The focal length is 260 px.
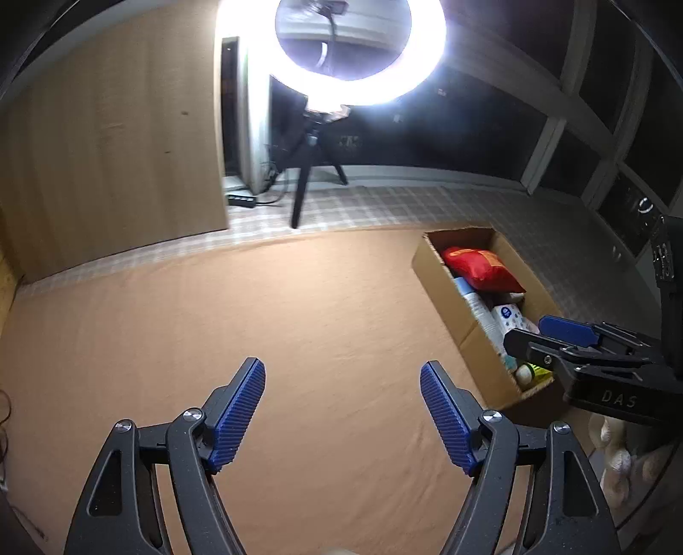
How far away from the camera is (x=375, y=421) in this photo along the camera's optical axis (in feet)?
0.854

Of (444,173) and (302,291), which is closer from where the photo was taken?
(302,291)

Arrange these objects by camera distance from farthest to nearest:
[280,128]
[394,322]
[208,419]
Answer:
[280,128] → [394,322] → [208,419]

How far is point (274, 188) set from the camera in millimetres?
502

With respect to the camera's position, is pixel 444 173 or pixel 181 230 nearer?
pixel 181 230

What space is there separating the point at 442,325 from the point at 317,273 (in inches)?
7.76

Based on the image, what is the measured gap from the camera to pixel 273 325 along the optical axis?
0.325m

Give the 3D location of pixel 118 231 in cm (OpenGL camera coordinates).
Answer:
(-42.6, 11.1, -36.1)

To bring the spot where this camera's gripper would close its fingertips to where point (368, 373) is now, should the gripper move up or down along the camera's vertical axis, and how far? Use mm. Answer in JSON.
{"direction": "down", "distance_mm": 65}

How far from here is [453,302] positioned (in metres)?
0.314

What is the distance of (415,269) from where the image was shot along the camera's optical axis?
405 millimetres

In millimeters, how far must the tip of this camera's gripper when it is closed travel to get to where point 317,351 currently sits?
185

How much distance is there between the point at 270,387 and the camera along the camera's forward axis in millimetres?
273

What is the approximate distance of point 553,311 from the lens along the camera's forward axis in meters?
0.283

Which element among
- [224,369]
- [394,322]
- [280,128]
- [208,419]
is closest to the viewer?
[208,419]

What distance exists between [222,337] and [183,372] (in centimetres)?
7.0

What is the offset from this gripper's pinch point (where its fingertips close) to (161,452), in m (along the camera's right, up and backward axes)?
(-0.055, -0.015, 0.076)

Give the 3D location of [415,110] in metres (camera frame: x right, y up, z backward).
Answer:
(0.163, 0.384, -0.453)

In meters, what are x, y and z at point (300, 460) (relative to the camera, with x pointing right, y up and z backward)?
(-0.041, -0.176, -0.224)

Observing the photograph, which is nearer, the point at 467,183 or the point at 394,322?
the point at 394,322

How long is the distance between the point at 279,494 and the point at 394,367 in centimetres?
19.8

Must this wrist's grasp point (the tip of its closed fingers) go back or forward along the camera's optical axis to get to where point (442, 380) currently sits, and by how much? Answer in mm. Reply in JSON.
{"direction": "back", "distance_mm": 39}

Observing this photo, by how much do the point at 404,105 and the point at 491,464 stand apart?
0.590 meters

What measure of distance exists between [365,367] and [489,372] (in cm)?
14.6

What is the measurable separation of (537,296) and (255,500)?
45.3 cm

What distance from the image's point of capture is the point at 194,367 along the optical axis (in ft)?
0.882

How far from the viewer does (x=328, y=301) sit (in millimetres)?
357
